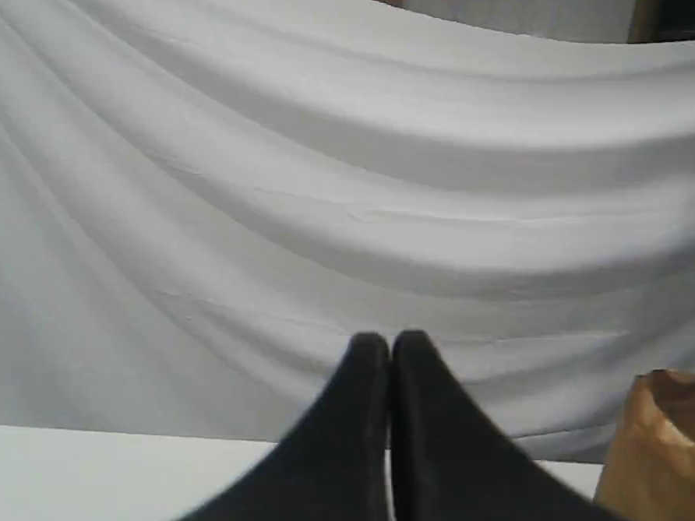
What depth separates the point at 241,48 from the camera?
124.4cm

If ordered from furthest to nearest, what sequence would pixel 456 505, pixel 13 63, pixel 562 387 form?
pixel 562 387 → pixel 13 63 → pixel 456 505

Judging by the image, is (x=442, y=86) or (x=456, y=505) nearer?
(x=456, y=505)

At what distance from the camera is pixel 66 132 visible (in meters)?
1.275

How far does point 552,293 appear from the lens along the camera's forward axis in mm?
1398

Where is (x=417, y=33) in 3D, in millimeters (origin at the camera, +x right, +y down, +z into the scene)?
(126, -410, 1244)

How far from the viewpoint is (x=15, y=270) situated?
1334 millimetres

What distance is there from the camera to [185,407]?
145.5 centimetres

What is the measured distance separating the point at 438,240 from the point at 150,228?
0.544m

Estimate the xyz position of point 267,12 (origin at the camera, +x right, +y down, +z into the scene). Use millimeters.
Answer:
(-142, -440, 1232)

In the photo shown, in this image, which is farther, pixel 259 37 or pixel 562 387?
pixel 562 387

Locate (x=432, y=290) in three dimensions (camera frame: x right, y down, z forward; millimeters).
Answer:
(168, 60, 1390)

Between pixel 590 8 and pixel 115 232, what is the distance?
6.851 feet

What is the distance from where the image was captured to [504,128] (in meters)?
1.289

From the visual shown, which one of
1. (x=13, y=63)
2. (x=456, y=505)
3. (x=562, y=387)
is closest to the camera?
(x=456, y=505)

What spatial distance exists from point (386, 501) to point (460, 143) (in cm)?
127.1

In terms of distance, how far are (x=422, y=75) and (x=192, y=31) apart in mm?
417

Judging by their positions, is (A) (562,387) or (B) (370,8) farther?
(A) (562,387)

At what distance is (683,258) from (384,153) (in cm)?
64.3

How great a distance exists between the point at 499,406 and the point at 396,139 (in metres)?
0.623

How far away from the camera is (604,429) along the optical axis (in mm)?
1522

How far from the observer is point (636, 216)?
1.356 metres

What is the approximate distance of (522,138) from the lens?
1.293 m
